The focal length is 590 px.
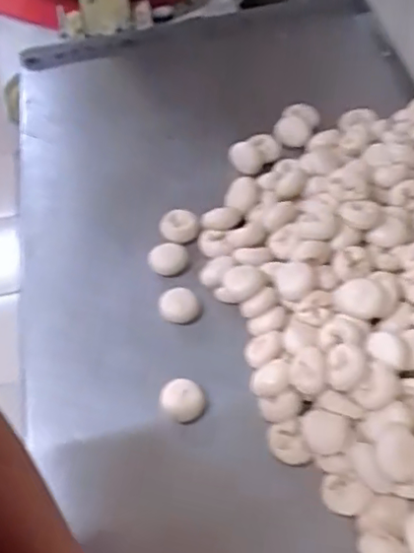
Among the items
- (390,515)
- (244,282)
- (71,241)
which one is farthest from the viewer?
(71,241)

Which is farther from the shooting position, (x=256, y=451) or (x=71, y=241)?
(x=71, y=241)

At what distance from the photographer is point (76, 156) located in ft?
3.14

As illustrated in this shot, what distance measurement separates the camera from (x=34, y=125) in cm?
100.5

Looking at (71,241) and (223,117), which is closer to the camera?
(71,241)

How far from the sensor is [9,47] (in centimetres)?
125.5

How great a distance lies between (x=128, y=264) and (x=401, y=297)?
0.35 metres

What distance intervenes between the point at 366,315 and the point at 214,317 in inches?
7.18

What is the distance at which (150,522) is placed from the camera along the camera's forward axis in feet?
1.96

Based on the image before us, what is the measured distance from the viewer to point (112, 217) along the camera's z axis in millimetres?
853

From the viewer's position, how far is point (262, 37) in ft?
3.76

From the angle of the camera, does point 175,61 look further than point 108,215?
Yes

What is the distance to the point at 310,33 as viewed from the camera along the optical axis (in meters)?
1.10

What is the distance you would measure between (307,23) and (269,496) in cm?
83.7

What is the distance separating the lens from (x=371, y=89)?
1157 millimetres

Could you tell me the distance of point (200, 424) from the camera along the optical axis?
0.65m

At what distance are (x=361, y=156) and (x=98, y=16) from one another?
0.60 meters

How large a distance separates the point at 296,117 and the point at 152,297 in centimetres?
39.4

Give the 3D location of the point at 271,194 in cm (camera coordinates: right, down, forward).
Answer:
(8.8, -11.2, 81.9)

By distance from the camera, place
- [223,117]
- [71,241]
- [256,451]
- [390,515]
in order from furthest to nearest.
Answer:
[223,117] → [71,241] → [256,451] → [390,515]

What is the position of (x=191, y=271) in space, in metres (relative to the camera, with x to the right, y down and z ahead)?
(-0.020, -0.006, 0.764)

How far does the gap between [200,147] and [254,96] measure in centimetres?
33.2

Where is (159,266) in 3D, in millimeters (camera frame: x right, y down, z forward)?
(-64, -13, 792)
